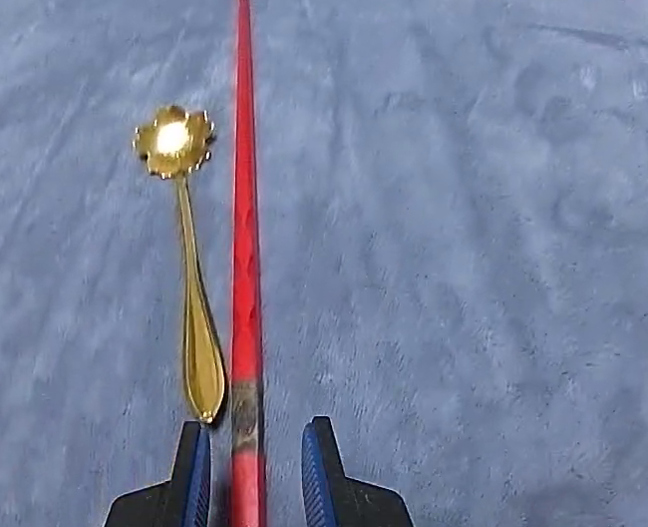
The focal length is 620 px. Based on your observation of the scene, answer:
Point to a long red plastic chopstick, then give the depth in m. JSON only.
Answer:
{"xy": [243, 258], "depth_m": 0.181}

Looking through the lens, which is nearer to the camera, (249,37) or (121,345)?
(121,345)

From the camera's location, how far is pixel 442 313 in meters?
0.17

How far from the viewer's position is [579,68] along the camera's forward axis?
0.23 meters

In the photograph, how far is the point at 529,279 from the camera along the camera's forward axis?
6.74 inches

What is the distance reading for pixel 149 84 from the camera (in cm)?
24.5

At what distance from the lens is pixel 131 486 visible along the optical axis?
5.70 inches

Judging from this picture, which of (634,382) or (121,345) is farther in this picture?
(121,345)

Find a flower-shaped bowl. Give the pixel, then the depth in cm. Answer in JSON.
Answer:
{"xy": [186, 258], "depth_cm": 18.7}

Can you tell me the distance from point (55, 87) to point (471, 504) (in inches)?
9.41

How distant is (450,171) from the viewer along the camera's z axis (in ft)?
0.65

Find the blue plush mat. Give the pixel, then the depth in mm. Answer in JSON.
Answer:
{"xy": [597, 239], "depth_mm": 177}

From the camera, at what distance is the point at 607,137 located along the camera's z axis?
203 millimetres

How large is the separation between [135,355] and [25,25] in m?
0.24

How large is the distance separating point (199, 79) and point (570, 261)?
0.16m

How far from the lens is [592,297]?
165 millimetres

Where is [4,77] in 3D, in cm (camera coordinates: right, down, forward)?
(-15.6, -9.5, 26.8)

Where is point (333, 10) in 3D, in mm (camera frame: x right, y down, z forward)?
(6, -114, 265)

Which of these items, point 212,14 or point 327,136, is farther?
point 212,14

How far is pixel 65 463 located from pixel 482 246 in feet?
0.44
